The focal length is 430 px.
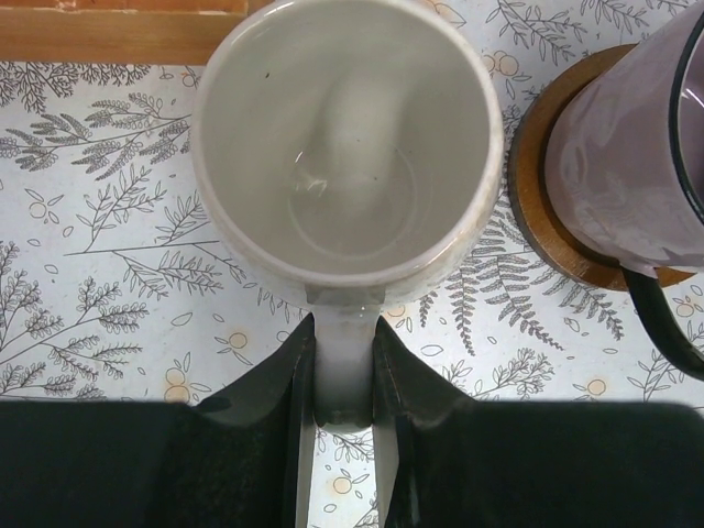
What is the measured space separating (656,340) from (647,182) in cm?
6.9

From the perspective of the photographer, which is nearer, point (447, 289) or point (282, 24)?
point (282, 24)

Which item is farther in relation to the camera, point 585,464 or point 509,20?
point 509,20

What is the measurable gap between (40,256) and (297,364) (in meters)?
0.180

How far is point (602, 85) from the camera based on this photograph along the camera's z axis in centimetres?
14.9

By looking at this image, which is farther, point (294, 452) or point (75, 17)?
point (75, 17)

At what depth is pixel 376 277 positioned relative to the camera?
107 millimetres

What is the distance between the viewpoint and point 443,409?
71 mm

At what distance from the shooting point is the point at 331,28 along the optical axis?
0.117 metres

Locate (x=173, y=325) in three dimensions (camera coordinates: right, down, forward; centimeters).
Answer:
(-8.9, 2.7, 20.8)

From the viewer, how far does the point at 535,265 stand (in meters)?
0.203

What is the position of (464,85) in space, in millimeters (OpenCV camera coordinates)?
(29, -48, 111)

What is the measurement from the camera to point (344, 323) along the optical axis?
0.120 metres

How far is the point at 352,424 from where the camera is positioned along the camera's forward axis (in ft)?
0.404

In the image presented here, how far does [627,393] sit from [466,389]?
0.079 metres

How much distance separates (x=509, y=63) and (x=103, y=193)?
0.661 feet

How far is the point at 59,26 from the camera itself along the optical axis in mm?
165

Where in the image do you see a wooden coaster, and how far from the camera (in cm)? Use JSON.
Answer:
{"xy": [536, 210], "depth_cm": 19.0}
